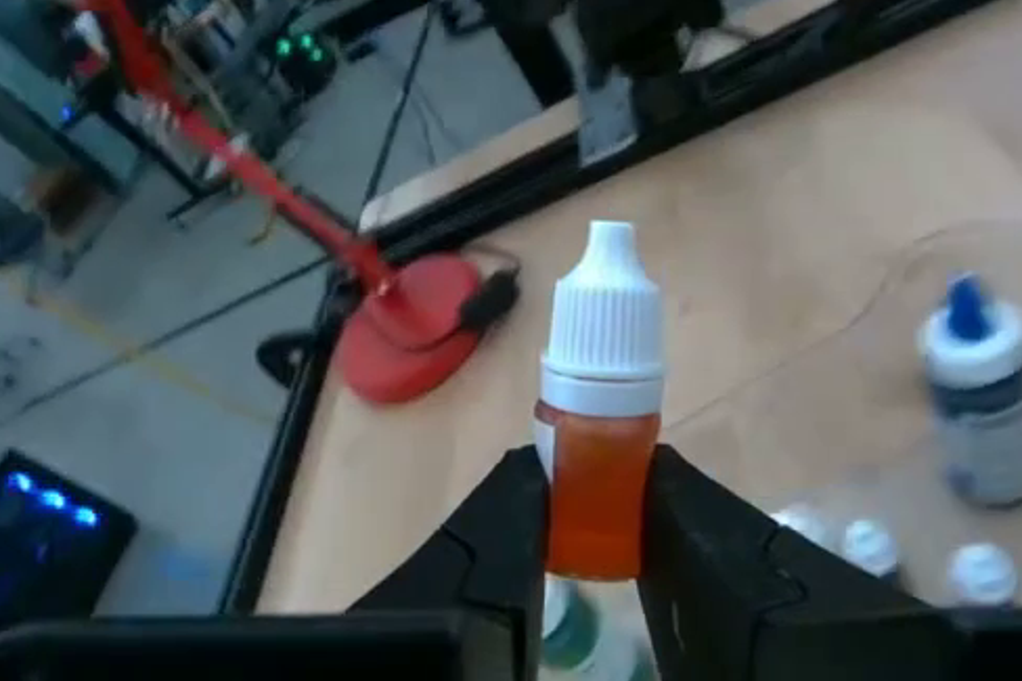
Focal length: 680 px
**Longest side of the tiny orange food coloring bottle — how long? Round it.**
I'd say 5 centimetres.

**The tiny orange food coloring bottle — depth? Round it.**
9 centimetres.

